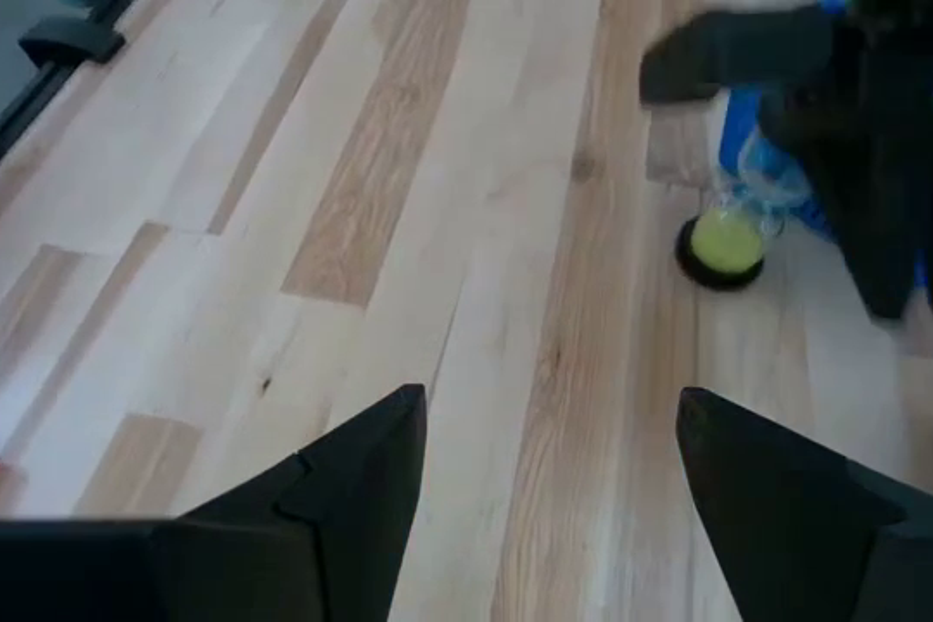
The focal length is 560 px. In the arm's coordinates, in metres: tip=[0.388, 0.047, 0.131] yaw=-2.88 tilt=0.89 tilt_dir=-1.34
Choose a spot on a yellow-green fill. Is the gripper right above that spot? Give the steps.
Yellow-green fill: pixel (719, 247)
Going straight down, the gripper lands at: (512, 533)
Gap right in the picture ≈ 0.106 m
Gap up in the picture ≈ 0.137 m
Picture right, in the arm's axes = (cos(yaw), sin(yaw)) = (cos(-2.88), sin(-2.88)) = (-0.966, -0.259)
Picture up, in the arm's axes = (-sin(yaw), cos(yaw)) = (0.259, -0.966)
Move = gap right × picture right + gap up × picture up = 0.106 × (-0.966, -0.259) + 0.137 × (0.259, -0.966) = (-0.067, -0.160) m
New position = tip + move = (0.388, 0.047) + (-0.067, -0.160) = (0.321, -0.113) m
Length of the move = √((-0.067)² + (-0.160)²) = 0.173 m
Lined up (within 0.02 m)? 0.173 ≥ 0.02, so no
